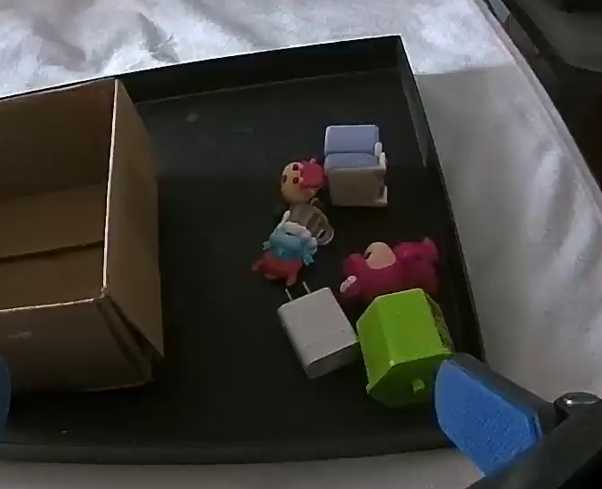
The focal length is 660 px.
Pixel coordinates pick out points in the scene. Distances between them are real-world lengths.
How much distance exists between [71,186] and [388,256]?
0.269 m

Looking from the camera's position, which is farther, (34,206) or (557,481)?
(34,206)

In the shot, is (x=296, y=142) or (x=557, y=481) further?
(x=296, y=142)

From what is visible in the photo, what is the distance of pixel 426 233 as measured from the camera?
468mm

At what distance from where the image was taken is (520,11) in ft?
2.271

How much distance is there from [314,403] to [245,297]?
3.70 inches

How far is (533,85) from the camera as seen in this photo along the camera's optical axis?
0.552 meters

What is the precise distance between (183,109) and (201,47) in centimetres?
12.0

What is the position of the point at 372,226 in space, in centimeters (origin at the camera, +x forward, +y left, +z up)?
(47.8, -5.2, 1.3)

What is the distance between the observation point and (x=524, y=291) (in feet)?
1.376

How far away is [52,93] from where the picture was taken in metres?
0.462

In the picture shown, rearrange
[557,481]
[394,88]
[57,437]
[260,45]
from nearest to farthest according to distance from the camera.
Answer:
[557,481]
[57,437]
[394,88]
[260,45]

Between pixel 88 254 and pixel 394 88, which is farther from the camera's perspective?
pixel 394 88

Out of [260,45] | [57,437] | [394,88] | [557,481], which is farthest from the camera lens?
[260,45]

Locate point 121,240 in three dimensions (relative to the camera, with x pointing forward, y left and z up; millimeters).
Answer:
(381, 105, 2)

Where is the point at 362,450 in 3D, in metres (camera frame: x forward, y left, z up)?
(0.365, -0.037, -0.117)

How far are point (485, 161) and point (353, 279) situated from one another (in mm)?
161

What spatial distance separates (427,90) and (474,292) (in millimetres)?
221

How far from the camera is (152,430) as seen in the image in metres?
0.391

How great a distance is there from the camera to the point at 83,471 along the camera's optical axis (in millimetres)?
377

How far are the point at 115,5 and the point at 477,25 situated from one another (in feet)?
1.480

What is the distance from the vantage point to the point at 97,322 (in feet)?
1.138

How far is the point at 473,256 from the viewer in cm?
44.6
